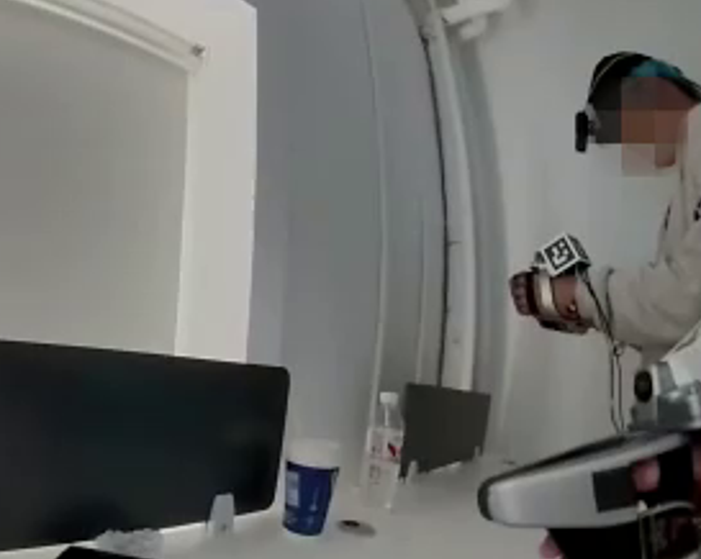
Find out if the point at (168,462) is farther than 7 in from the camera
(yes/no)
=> Yes.
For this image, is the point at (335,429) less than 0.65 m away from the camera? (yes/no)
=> No.
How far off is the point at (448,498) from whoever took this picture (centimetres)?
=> 88.4 cm.
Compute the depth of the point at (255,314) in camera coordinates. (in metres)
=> 0.665 m.
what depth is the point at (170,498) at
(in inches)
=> 15.8 in.
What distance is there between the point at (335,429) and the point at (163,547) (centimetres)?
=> 57.2 cm.
